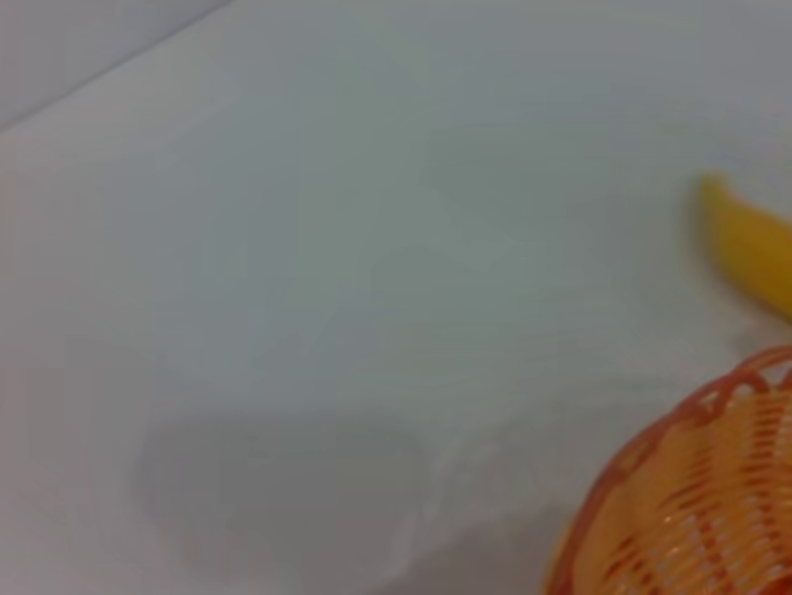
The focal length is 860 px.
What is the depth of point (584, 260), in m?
0.416
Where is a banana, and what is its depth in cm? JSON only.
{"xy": [750, 247], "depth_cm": 40.8}
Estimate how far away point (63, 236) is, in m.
0.394
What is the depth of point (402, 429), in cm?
34.3
